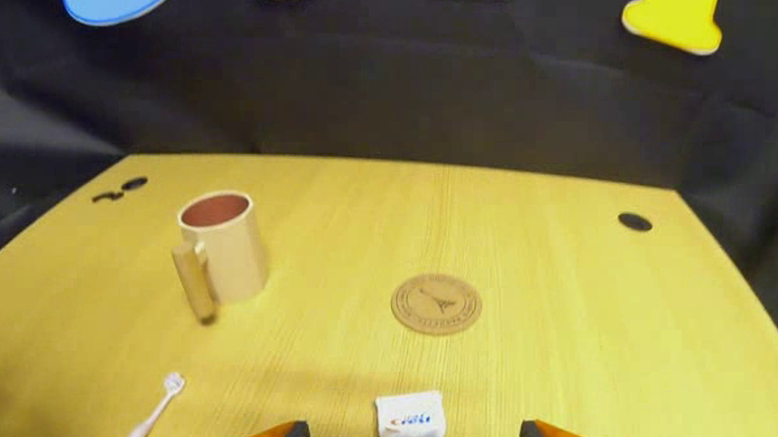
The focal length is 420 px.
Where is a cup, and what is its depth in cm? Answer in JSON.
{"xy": [222, 253], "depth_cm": 36.3}
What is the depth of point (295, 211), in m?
0.56
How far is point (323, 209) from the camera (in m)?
0.57
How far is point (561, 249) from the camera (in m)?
0.50
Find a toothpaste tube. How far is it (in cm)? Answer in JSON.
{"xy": [407, 414], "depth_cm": 28.6}
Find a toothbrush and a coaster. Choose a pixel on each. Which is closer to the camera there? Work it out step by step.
Toothbrush: at (176, 381), depth ≈ 29.9 cm
Coaster: at (437, 299), depth ≈ 42.1 cm
Depths: 29.9 < 42.1
Closer to the camera: toothbrush
